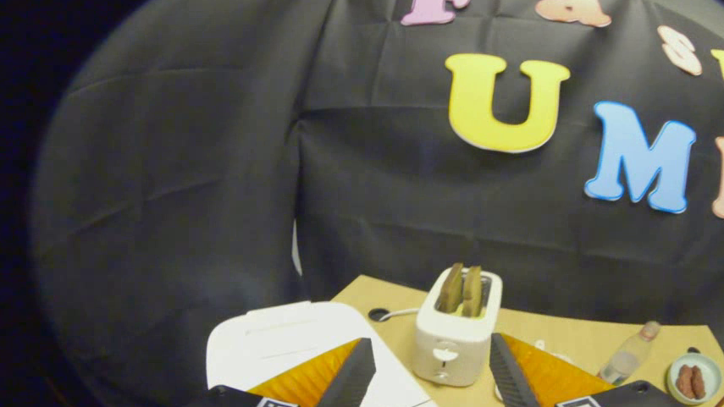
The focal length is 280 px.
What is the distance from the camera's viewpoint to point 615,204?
1.149ft

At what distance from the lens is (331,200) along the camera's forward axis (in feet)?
2.340

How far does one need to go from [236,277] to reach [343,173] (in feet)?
1.385

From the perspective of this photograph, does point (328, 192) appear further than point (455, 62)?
Yes

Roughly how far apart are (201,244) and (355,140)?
0.472 m

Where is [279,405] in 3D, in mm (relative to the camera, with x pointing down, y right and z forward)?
(75, -36, 65)

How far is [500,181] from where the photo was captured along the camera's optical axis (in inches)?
18.50

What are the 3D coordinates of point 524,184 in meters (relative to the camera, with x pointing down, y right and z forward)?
(-0.046, 0.305, 0.445)

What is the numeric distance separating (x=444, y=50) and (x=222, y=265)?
0.764 m

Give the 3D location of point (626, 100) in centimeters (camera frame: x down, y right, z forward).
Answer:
(-25.3, 47.5, 29.1)

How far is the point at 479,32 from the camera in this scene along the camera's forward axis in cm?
42.7

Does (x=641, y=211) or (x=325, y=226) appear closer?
(x=641, y=211)

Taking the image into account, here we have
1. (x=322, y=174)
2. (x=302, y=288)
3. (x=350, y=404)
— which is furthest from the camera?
(x=302, y=288)

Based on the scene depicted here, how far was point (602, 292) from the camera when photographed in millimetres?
382

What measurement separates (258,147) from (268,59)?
272mm

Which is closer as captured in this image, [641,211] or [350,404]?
[350,404]

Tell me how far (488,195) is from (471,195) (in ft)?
0.115

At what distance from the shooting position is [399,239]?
0.628 meters

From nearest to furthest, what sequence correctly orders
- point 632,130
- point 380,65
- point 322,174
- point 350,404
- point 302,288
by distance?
point 350,404 < point 632,130 < point 380,65 < point 322,174 < point 302,288

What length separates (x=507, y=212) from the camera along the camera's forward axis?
0.475 m

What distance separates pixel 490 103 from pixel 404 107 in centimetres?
18.1

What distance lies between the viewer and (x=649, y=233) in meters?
0.307

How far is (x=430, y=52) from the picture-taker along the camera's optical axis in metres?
0.486
